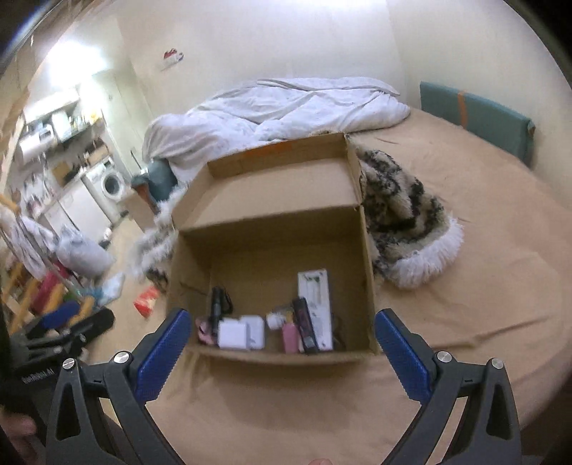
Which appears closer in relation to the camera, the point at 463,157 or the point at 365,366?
the point at 365,366

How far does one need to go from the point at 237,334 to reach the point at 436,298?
0.315 meters

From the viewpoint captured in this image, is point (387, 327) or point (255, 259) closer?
point (387, 327)

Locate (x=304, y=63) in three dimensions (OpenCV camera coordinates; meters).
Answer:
(0.147, -1.376, 1.213)

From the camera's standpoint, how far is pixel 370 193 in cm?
34.0

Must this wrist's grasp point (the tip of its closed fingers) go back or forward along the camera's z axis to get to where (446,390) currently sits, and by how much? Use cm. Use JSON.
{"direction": "back", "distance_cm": 8.4}

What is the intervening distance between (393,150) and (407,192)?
0.508 meters

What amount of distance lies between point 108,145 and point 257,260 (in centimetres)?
329.3

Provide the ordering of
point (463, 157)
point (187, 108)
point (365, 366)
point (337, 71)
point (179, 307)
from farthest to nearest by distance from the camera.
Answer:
point (187, 108) → point (337, 71) → point (463, 157) → point (179, 307) → point (365, 366)

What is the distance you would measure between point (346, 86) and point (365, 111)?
51.6 cm

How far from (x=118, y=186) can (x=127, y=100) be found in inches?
60.32

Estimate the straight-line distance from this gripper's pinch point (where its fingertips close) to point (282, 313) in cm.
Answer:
19.6

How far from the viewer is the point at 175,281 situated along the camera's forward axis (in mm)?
304

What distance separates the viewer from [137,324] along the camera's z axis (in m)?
0.994

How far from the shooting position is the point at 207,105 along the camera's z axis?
1172 millimetres

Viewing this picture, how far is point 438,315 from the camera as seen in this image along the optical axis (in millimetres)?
266

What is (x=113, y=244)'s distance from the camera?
1879mm

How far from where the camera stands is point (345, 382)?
0.803 ft

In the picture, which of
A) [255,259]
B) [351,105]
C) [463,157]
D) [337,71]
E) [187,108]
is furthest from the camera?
[187,108]

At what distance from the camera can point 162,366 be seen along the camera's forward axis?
0.240ft

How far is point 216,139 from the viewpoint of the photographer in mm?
557

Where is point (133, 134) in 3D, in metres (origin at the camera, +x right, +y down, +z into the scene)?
(-2.362, -1.768, 2.480)

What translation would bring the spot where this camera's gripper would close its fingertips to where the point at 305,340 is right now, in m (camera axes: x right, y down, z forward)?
(0.026, 0.082, 0.132)

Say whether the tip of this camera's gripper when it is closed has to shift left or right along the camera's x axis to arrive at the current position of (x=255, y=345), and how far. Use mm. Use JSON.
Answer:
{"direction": "left", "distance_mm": 45}

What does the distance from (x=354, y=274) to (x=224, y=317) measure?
226 millimetres

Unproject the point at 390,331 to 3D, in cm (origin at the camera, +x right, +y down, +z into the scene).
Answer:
(4.9, 3.9, 8.8)
